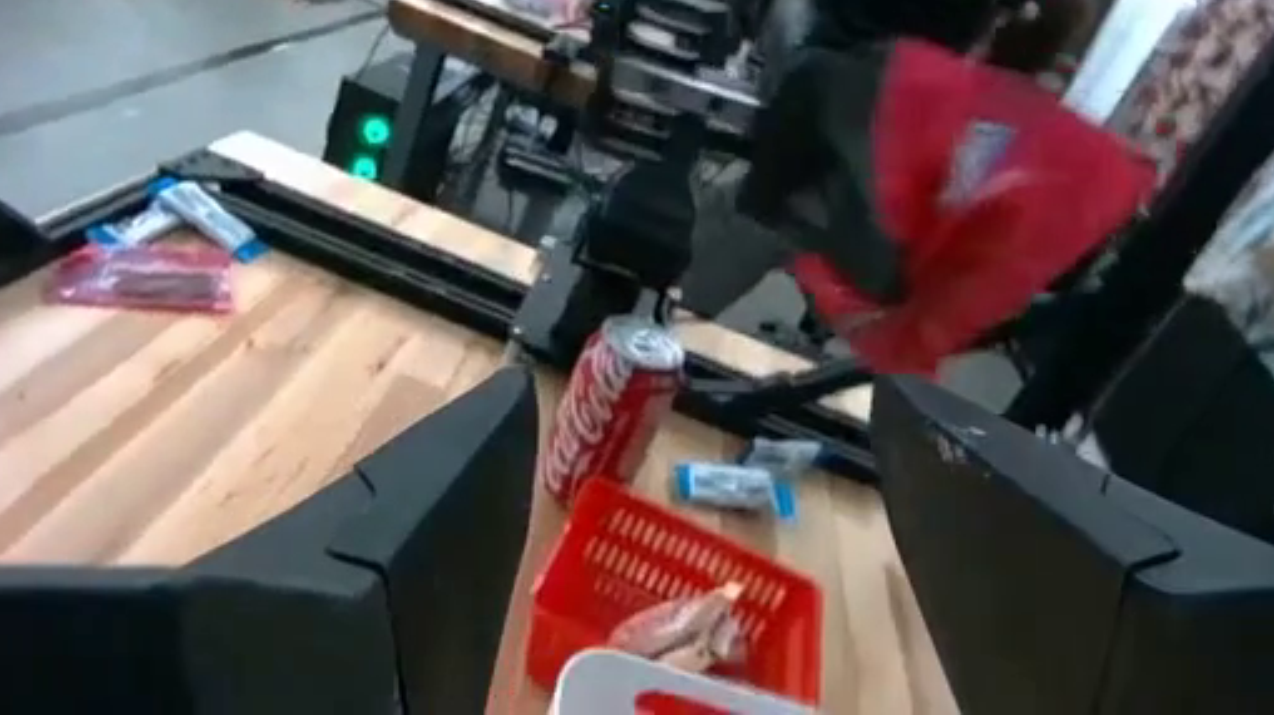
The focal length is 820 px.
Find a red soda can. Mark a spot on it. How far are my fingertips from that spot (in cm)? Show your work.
Where the fingertips would meet: pixel (714, 413), depth ≈ 11.0 cm
Red soda can: pixel (620, 392), depth ≈ 49.0 cm
Ahead = object depth - fingertip depth = 49.0 - 11.0 = 38.0 cm
Right of the fingertips ≈ -2.1 cm
Down from the fingertips ≈ 5.4 cm
Distance = √(ahead² + right² + down²) = √(38.0² + (-2.1)² + 5.4²) = 38.4 cm
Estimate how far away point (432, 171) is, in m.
2.235
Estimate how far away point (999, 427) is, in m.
0.086
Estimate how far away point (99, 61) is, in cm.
288.1
